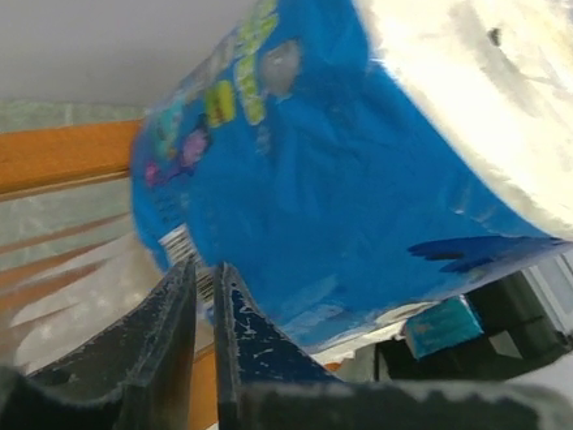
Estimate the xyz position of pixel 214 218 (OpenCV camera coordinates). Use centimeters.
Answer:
(-2.1, 0.1, 15.7)

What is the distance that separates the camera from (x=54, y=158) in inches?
6.56

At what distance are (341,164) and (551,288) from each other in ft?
1.98

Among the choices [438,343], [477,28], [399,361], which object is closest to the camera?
[477,28]

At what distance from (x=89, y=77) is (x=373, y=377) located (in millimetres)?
479

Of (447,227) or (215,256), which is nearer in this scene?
(447,227)

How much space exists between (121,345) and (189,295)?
0.095 ft

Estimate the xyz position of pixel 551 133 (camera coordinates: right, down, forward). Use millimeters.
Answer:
(66, -21, 149)

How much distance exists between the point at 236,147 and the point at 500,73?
0.07 meters

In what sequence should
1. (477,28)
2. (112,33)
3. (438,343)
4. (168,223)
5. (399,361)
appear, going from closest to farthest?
(477,28) → (168,223) → (112,33) → (438,343) → (399,361)

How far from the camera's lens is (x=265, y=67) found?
0.14 meters

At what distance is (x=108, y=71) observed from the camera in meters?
0.55

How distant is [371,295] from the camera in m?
0.15

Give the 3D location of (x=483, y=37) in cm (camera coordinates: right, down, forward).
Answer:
(4.9, -4.5, 14.5)

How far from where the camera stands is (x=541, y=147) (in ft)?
0.46

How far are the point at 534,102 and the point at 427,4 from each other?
39 mm

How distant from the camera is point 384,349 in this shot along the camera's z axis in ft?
2.38

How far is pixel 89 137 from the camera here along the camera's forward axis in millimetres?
181

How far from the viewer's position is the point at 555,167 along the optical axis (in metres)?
0.14

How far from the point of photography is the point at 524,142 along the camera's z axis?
134mm

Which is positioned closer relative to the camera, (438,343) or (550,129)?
(550,129)

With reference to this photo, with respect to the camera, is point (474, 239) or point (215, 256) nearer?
point (474, 239)

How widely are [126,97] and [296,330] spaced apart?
504mm
